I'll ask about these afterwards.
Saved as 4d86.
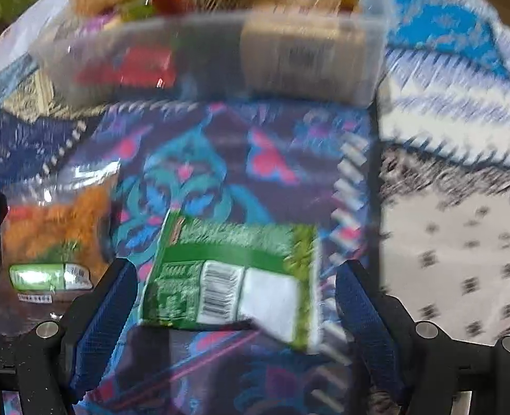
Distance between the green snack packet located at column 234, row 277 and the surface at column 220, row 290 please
0.7 cm
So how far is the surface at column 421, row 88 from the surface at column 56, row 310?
25.6 cm
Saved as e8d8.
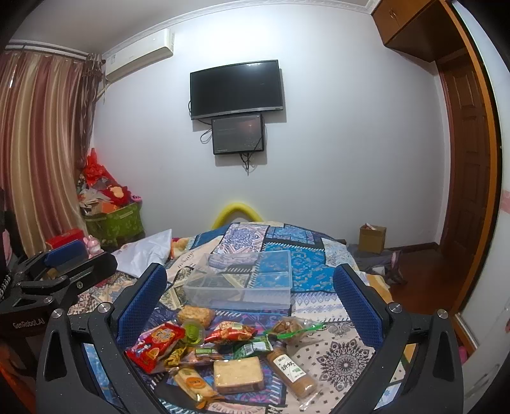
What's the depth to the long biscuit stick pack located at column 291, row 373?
21.7 cm
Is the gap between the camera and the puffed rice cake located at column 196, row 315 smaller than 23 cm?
no
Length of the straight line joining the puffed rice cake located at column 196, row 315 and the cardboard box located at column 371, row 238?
131.3 cm
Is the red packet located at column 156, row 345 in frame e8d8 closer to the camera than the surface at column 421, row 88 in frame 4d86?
no
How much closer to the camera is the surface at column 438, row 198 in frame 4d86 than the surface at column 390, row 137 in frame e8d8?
110.8 cm
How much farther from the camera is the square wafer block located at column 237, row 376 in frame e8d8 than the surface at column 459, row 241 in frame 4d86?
9.5 cm
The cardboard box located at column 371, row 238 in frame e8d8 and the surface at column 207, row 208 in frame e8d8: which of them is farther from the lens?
the surface at column 207, row 208 in frame e8d8
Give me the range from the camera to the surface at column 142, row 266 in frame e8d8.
90.2 cm
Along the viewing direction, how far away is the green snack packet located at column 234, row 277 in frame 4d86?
11.8 cm
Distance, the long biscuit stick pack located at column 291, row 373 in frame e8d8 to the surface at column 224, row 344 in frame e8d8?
14.0 cm
